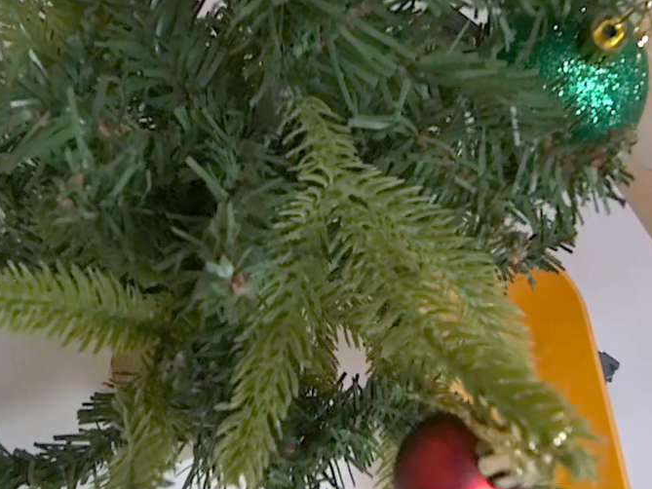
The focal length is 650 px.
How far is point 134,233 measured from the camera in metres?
0.183

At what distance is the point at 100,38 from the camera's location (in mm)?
204

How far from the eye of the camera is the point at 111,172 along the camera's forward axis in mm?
165

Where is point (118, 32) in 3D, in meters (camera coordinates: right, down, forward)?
(-0.062, -0.058, 0.204)

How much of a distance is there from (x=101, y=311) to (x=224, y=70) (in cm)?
7.9

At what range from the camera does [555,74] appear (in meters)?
0.193

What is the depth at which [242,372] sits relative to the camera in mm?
153

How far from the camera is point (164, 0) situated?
210mm

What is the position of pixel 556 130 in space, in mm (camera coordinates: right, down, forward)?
(63, -28, 177)

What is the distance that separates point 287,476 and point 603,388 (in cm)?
34.7

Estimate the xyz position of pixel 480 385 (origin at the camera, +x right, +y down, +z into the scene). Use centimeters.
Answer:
(3.0, 2.5, 12.1)

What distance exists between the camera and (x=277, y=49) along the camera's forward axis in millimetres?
165

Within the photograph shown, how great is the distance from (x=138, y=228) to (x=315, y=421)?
7.9 centimetres

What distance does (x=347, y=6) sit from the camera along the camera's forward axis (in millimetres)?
182

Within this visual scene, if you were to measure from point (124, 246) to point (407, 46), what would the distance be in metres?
0.095

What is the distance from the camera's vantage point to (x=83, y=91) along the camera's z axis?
19.2cm

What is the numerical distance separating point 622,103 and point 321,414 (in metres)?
0.130

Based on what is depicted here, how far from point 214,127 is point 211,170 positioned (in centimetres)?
2.7
